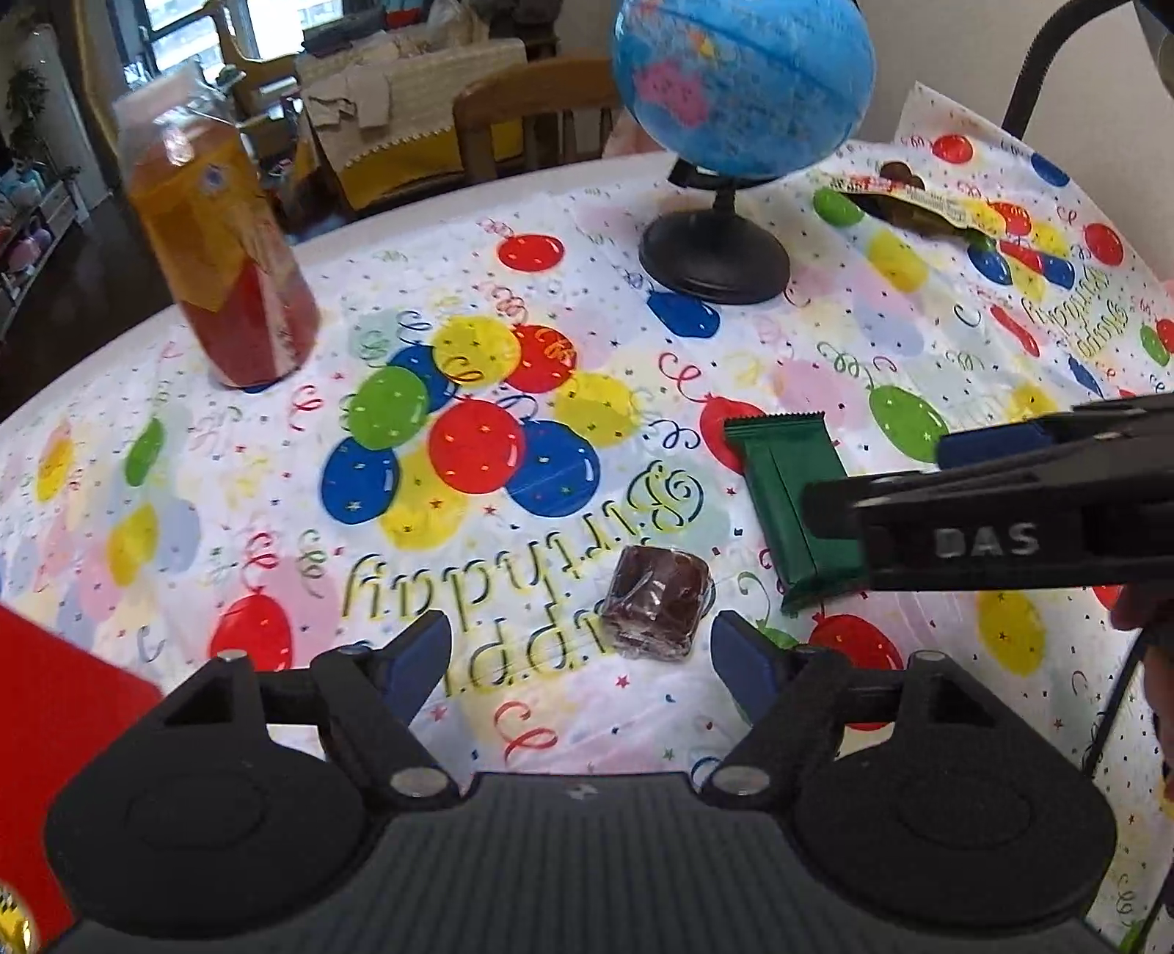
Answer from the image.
the brown wrapped sweet at 656,601 width, estimated (centimetres) = 3
the globe at 742,80 camera distance (centimetres) = 18
depth at the tea bottle at 219,257 (centimetres) = 20
the balloon tablecloth at 513,243 compared to the brown wrapped sweet at 656,601, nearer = brown wrapped sweet
